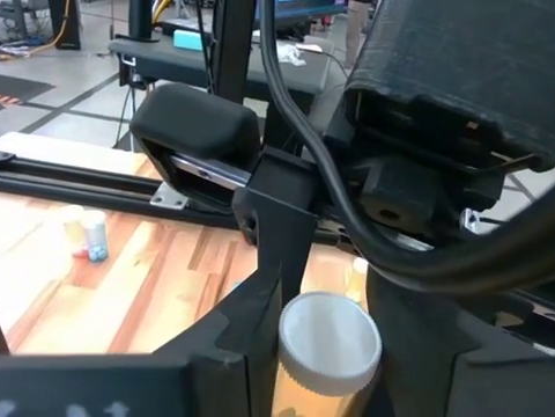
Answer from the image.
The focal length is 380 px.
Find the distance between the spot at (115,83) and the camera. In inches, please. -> 129.8in.
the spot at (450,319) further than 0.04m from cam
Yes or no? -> Yes.
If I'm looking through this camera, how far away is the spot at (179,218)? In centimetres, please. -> 55.4cm.
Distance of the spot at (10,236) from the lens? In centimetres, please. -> 48.1cm.
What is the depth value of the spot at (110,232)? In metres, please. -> 0.515m.
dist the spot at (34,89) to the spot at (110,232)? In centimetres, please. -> 305.5cm.
